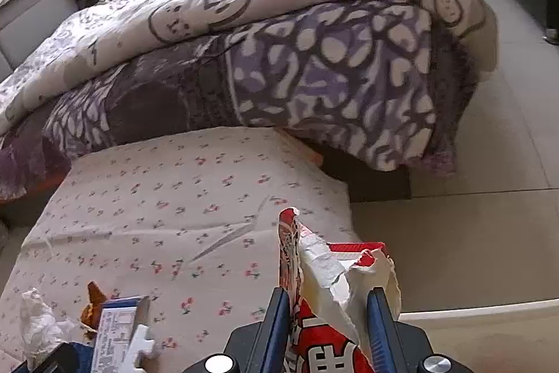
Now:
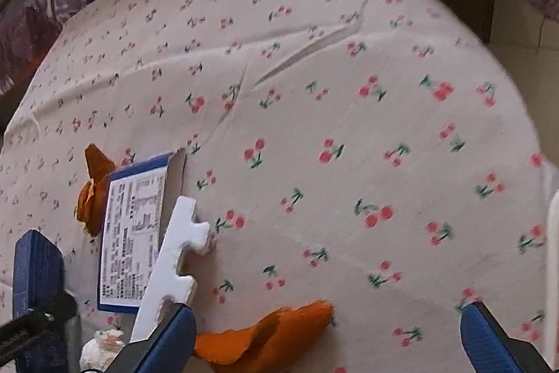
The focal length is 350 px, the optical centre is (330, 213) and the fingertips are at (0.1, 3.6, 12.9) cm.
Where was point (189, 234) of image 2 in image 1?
[142, 346]
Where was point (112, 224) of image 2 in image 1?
[102, 335]
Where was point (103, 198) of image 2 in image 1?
[97, 317]
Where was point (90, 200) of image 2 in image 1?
[89, 318]
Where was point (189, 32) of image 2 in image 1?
[158, 212]
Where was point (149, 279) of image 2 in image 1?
[120, 369]
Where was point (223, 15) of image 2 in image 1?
[179, 203]
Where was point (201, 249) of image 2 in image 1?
[148, 355]
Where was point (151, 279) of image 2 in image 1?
[121, 368]
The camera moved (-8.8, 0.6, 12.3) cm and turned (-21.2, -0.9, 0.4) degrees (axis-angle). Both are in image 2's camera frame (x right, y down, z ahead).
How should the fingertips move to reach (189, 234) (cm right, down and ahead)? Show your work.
In image 1: (142, 346)
Lens distortion: too large to triangulate
Estimated depth ≈ 16.8 cm
Right of the camera ≈ -7.2 cm
Down from the camera ≈ 1.1 cm
From the fingertips = (right, down, depth) - fingertips = (-7.2, 1.1, 16.8) - (0.1, 3.6, 12.9) = (-7.3, -2.5, 3.9) cm
Would the fingertips close on that exact spot? no
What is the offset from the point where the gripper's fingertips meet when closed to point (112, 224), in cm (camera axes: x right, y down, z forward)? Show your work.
In image 1: (102, 335)
Lens distortion: too large to triangulate
Estimated depth ≈ 18.7 cm
Right of the camera ≈ -13.5 cm
Down from the camera ≈ 0.7 cm
From the fingertips = (right, down, depth) - fingertips = (-13.5, 0.7, 18.7) - (0.1, 3.6, 12.9) = (-13.6, -2.9, 5.8) cm
Would the fingertips close on that exact spot? no
